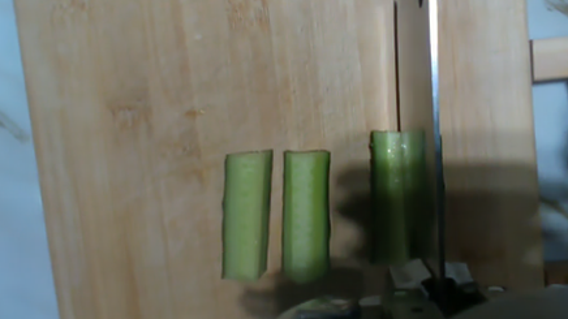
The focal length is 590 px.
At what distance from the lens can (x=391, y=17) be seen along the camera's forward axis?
267 mm

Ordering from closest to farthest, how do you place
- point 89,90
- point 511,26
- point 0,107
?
point 511,26, point 89,90, point 0,107

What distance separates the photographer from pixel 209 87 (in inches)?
10.98

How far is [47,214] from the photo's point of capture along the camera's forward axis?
29.2 centimetres

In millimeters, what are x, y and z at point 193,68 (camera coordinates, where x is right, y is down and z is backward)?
(-42, -43, -278)

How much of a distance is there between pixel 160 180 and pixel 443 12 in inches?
6.06

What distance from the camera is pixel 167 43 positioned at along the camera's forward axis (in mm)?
278

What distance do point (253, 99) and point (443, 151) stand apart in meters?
0.093

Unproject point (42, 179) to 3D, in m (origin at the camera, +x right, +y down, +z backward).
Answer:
(-0.114, 0.009, -0.290)

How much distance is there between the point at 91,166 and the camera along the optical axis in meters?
0.287

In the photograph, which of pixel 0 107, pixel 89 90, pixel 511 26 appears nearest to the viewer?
pixel 511 26

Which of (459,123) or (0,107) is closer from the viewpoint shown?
(459,123)

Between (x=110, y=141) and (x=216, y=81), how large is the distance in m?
0.058

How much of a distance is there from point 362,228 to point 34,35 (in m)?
0.177

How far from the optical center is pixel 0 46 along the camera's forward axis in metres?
0.302

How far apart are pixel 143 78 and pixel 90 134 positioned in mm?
37

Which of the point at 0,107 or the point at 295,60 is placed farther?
the point at 0,107

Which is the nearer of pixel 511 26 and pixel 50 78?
pixel 511 26

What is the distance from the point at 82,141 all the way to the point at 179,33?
69 millimetres

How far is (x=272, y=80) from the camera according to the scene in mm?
276

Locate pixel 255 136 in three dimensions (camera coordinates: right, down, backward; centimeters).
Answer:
(-1.3, -1.1, -28.0)

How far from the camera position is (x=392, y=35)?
0.880 feet

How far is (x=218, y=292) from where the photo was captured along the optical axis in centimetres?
29.1
